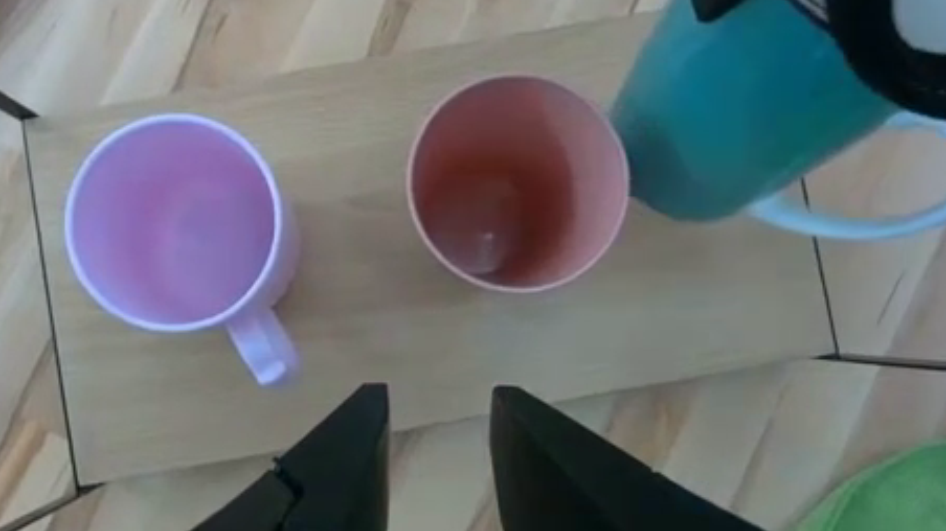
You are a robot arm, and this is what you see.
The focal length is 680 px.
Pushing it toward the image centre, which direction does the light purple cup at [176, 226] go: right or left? Right.
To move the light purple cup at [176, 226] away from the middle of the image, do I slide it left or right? Left.
